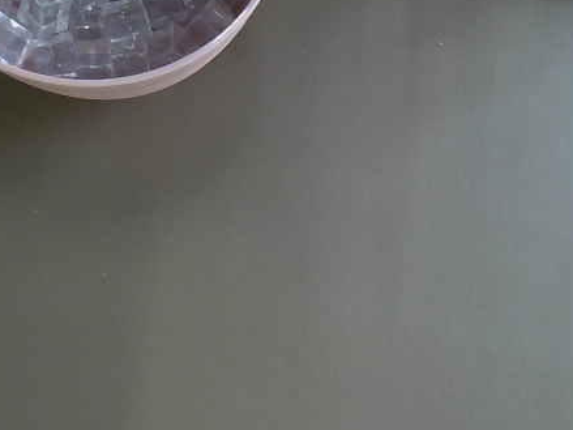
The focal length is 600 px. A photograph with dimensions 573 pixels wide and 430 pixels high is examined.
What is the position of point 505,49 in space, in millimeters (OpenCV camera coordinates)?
(148, -112, 427)

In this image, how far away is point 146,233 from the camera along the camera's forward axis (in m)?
0.372

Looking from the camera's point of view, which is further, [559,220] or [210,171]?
[559,220]

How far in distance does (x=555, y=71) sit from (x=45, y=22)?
331mm

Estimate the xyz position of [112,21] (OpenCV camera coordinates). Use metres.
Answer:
(-0.096, -0.107, 0.331)

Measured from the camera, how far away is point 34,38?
32.5 centimetres

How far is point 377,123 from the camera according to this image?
15.95 inches

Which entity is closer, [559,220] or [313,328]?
[313,328]

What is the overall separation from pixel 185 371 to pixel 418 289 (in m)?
0.155

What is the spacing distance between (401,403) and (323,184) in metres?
0.145

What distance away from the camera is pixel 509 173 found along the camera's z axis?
413mm

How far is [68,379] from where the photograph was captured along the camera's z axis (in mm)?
351

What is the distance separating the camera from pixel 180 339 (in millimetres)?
364

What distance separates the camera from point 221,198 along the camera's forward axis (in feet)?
1.254

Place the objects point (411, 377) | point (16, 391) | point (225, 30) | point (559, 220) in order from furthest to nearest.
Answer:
1. point (559, 220)
2. point (411, 377)
3. point (16, 391)
4. point (225, 30)

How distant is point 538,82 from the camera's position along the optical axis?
16.78 inches

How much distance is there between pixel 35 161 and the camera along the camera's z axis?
1.210ft

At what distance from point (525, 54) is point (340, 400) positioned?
26.3 cm

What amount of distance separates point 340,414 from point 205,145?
18.8 centimetres

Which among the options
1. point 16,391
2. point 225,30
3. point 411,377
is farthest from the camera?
point 411,377

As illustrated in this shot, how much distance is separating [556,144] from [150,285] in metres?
0.284

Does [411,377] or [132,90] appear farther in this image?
[411,377]

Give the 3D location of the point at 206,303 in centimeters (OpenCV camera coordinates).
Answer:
(-4.9, 5.5, 37.0)
